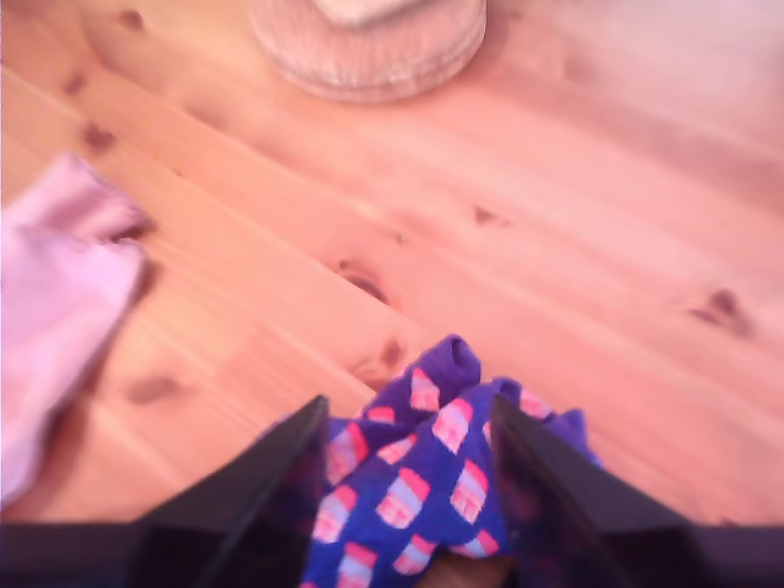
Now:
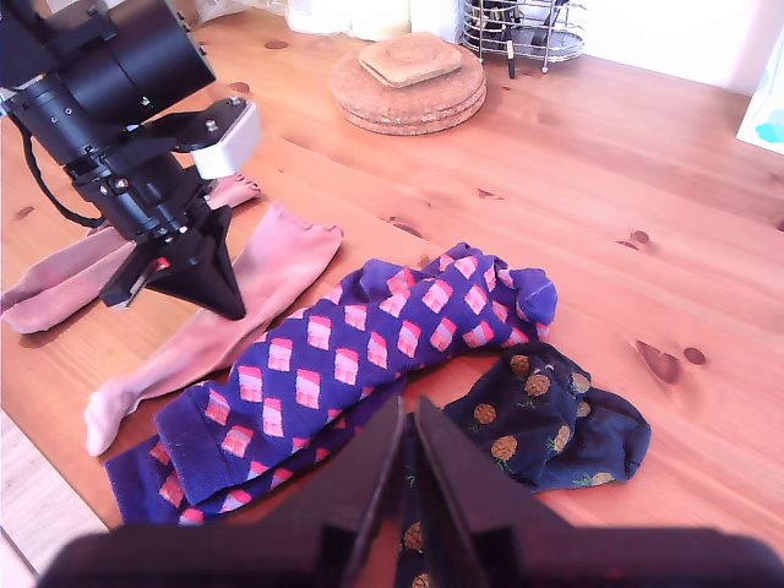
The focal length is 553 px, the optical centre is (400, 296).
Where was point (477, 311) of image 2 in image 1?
[471, 519]
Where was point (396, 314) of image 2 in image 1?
[332, 538]
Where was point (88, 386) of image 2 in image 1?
out of view
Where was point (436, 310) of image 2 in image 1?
[402, 526]
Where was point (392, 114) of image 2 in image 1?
[344, 74]
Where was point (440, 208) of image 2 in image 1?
[416, 245]
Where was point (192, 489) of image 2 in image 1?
out of view
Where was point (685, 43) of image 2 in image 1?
out of view
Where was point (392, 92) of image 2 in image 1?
[343, 35]
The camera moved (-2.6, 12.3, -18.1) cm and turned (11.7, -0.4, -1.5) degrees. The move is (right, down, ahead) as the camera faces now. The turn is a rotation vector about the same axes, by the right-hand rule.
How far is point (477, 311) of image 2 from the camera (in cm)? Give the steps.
Match in image 1: (471, 519)
Lens distortion: small
With the camera's turn undone = (471, 519) rotated by (-11.7, 0.4, 1.5) degrees = (475, 667)
Disparity in y = 667 − 311 = 356 px
Pixels from centre = 667 − 296 = 371 px
Depth = (focal length × move down − pixels from centre × move ahead) / disparity = (553 × 12.3 − 371 × (-18.1)) / 356 = (6801.9 − (-6715.1)) / 356 = 13517 / 356 = 38.0 cm
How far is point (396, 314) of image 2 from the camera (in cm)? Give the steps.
Match in image 1: (332, 538)
Lens distortion: small
With the camera's turn undone = (332, 538) rotated by (-11.7, 0.4, 1.5) degrees = (319, 686)
Disparity in y = 686 − 314 = 372 px
Pixels from centre = 686 − 296 = 390 px
Depth = (focal length × move down − pixels from centre × move ahead) / disparity = (553 × 12.3 − 390 × (-18.1)) / 372 = (6801.9 − (-7059)) / 372 = 13860.9 / 372 = 37.3 cm
